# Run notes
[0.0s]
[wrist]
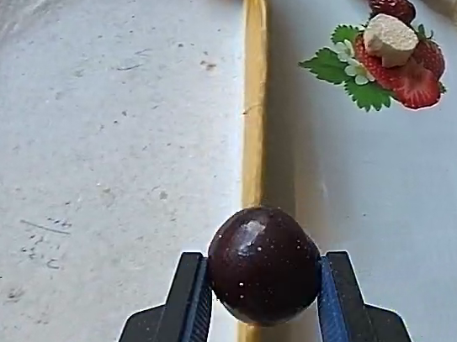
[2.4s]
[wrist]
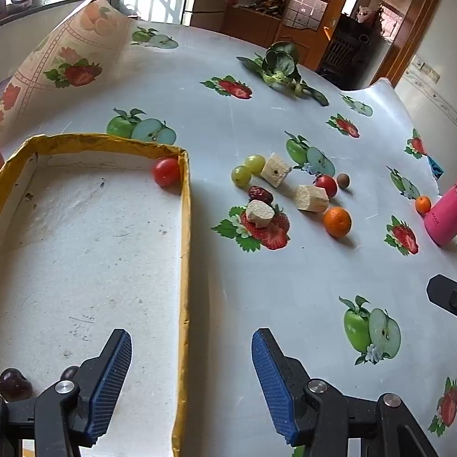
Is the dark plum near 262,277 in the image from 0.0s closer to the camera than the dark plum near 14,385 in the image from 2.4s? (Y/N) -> Y
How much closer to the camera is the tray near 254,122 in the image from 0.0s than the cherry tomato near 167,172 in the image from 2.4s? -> 57 millimeters
